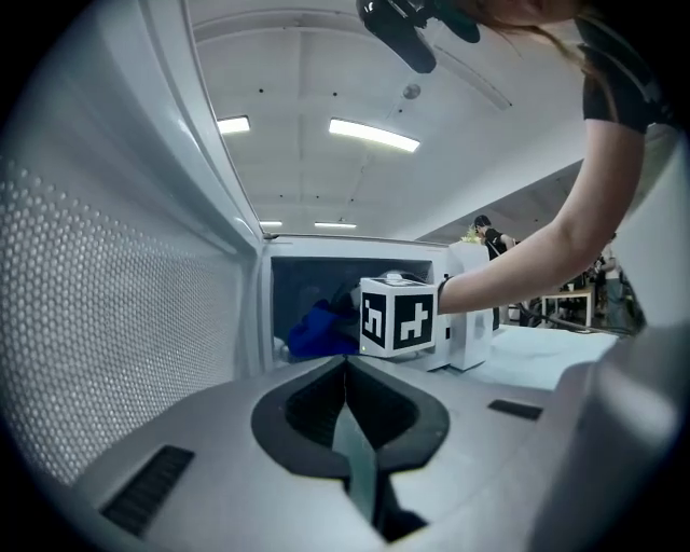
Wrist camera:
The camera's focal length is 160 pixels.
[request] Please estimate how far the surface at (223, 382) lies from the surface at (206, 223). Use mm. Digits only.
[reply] 116
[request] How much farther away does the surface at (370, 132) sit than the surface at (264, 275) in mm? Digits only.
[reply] 1404
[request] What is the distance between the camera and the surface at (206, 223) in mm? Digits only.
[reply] 78
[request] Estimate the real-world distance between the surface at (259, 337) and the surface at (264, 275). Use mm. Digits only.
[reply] 88
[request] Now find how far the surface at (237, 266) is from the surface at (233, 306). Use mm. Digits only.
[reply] 39
